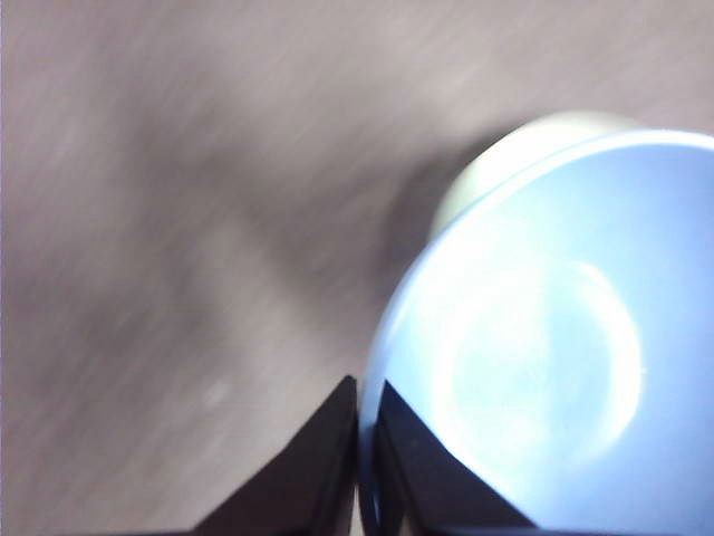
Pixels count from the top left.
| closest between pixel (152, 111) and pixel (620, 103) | pixel (152, 111) |
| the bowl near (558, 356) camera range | 15.7 cm |
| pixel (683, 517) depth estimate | 14.2 cm |
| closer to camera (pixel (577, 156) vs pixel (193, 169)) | pixel (577, 156) |
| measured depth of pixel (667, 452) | 15.1 cm |
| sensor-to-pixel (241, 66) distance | 30.9 cm |
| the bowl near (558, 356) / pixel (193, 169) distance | 22.1 cm |
